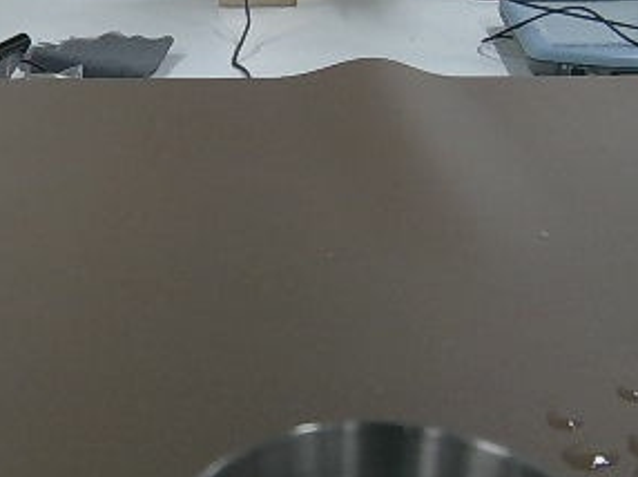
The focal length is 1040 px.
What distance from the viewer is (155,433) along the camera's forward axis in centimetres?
31.0

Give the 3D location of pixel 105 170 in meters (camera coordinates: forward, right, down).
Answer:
(0.488, -0.102, -0.032)

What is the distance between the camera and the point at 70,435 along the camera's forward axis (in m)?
0.307

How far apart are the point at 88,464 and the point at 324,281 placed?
0.131m

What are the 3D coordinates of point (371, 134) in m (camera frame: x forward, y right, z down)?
(0.540, 0.027, -0.054)

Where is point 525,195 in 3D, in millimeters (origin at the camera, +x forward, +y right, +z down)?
(475, 91, -20)

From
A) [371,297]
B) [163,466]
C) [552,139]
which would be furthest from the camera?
[552,139]

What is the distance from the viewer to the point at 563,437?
31.9cm

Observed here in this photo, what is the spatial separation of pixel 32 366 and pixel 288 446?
0.749ft

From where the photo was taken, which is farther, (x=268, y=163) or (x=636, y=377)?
(x=268, y=163)

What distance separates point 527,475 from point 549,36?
90.4cm

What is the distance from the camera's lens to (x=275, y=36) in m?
1.078

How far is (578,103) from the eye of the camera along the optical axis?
1.935 feet

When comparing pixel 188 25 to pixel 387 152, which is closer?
pixel 387 152

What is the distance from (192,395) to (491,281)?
132mm

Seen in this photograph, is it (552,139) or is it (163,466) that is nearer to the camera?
(163,466)

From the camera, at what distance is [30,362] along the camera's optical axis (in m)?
0.340

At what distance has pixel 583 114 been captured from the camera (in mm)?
575

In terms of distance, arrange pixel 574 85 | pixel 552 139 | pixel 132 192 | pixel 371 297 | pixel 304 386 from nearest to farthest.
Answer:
pixel 304 386
pixel 371 297
pixel 132 192
pixel 552 139
pixel 574 85

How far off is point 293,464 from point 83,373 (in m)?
0.220

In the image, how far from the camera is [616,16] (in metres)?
1.041

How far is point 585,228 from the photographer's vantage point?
0.446 metres
